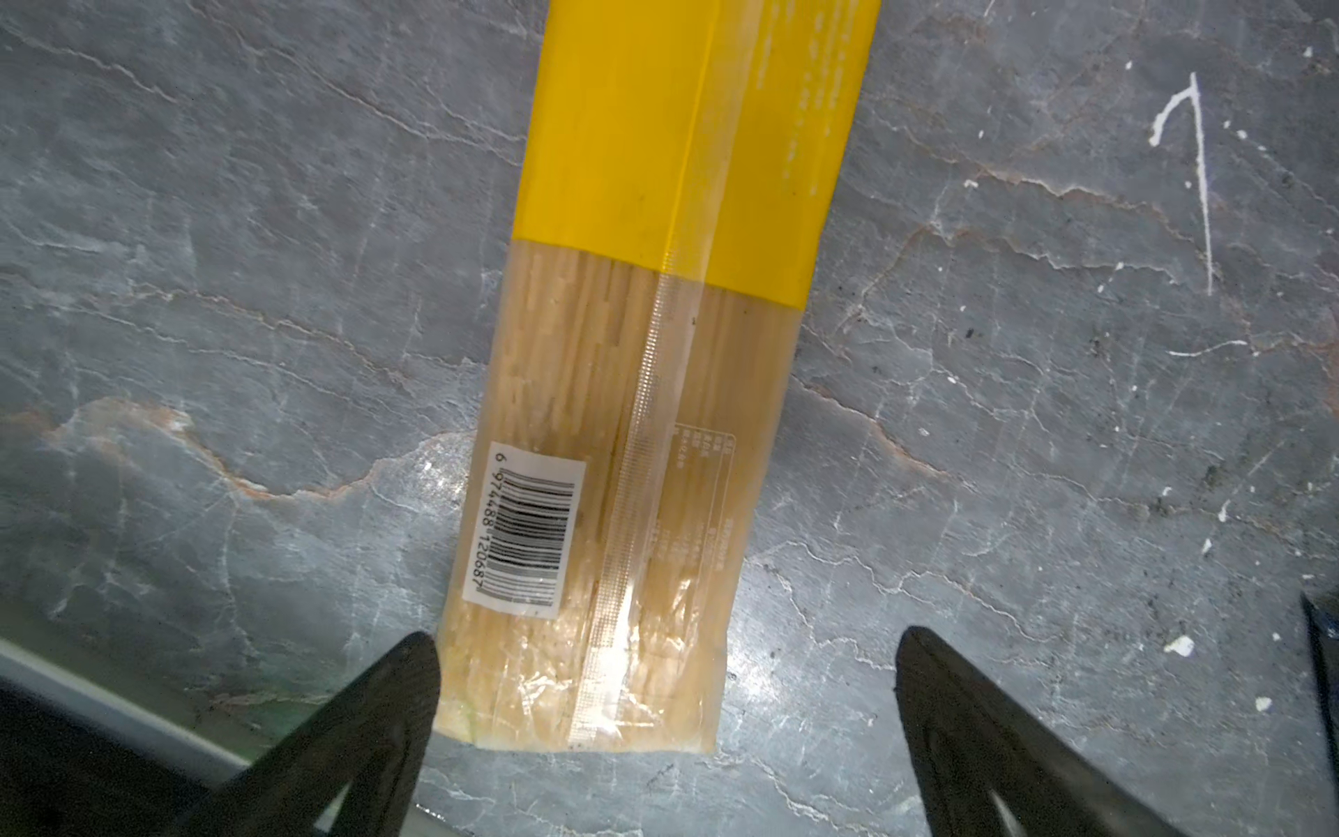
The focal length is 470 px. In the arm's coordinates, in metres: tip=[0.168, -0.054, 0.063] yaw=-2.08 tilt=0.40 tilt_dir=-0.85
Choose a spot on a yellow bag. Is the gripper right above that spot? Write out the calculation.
Yellow bag: pixel (674, 182)
Spot straight below the gripper: (648, 594)
Offset right in the image ≈ 0.005 m
Offset up in the image ≈ 0.097 m
Image right, in the arm's axes = (cos(yaw), sin(yaw)) = (cos(-2.08), sin(-2.08)) = (-0.487, -0.873)
Image up, in the arm's axes = (-sin(yaw), cos(yaw)) = (0.873, -0.487)
Move = offset right × image right + offset up × image up = 0.005 × (-0.487, -0.873) + 0.097 × (0.873, -0.487) = (0.082, -0.052) m
New position = tip + move = (0.168, -0.054) + (0.082, -0.052) = (0.250, -0.106) m
Distance to move = √(0.082² + (-0.052)²) = 0.097 m
Lined up (within 0.02 m)? 0.097 ≥ 0.02, so no
